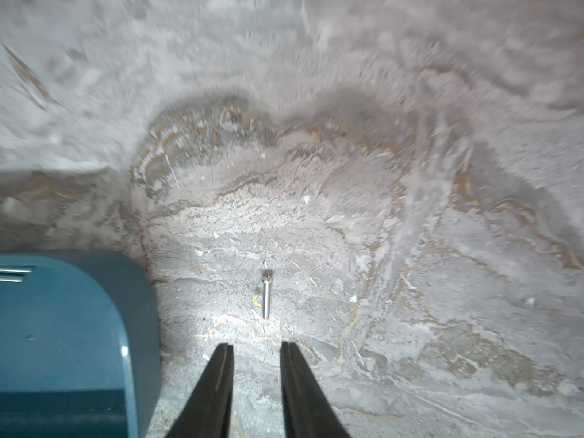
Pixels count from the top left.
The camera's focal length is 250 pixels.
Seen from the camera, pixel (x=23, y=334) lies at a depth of 17.8 cm.
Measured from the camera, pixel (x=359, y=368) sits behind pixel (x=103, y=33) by 5.5 cm.
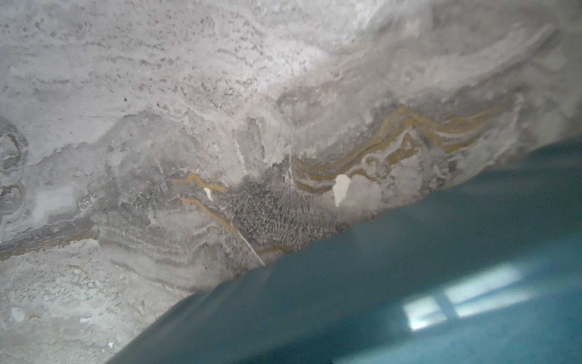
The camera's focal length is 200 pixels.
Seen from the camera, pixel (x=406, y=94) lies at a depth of 7.7 cm.
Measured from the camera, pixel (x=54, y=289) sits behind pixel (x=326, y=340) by 3.8 cm.
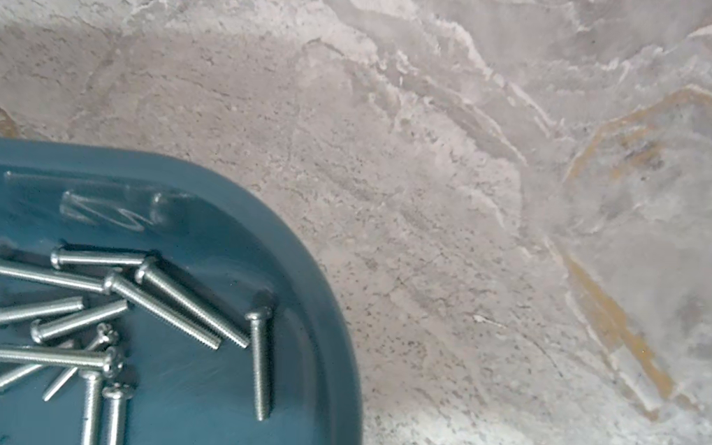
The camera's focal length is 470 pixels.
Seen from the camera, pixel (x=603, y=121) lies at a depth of 16.0 cm.
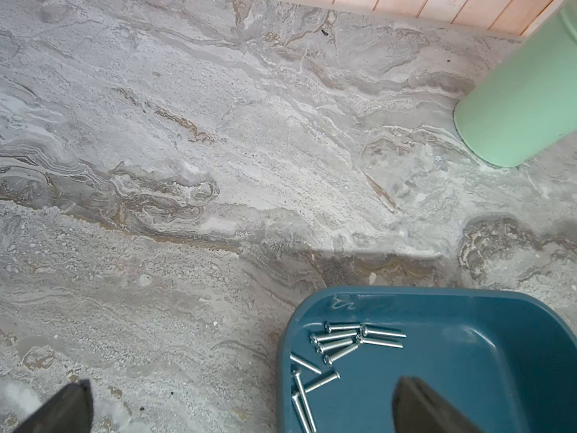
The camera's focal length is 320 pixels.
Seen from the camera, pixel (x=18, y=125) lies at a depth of 27.4 cm.
